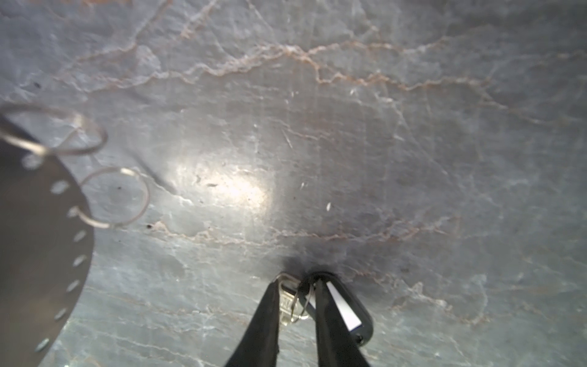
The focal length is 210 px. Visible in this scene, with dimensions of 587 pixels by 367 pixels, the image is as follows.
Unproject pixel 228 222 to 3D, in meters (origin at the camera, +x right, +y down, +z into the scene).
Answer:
(-0.032, 0.020, 0.097)

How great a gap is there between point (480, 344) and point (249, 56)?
0.159 metres

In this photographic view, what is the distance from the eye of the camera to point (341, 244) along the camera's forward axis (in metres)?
0.092

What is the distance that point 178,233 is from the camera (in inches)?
4.03

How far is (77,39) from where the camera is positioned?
80 mm

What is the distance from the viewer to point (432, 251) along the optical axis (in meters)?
0.088

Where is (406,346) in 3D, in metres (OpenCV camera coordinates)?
(0.056, 0.082, 0.105)

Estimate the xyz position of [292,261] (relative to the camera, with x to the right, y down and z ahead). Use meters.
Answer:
(-0.002, 0.038, 0.099)

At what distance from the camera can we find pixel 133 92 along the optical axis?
0.084 metres

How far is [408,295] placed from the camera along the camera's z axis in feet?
0.315

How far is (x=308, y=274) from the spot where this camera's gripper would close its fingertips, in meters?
0.010

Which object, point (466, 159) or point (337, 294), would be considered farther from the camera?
point (337, 294)

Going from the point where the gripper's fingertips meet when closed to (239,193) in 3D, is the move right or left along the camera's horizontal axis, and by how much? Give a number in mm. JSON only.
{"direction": "left", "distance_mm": 24}

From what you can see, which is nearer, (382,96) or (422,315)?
(382,96)

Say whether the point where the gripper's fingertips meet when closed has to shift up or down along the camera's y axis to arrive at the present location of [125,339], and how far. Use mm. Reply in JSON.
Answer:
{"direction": "down", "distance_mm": 49}

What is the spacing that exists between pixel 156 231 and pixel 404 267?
0.120 m

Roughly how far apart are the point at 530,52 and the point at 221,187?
0.117 m

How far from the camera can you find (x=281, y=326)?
11.2 centimetres

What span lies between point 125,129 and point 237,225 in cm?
6.2

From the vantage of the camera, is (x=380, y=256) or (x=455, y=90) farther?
(x=380, y=256)

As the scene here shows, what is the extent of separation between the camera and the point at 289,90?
0.249ft

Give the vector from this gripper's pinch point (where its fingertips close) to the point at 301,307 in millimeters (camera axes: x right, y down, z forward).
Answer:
(4, 12, 11)

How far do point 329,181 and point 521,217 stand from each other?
0.244 ft

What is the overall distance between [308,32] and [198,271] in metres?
0.114

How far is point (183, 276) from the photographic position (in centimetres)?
11.1
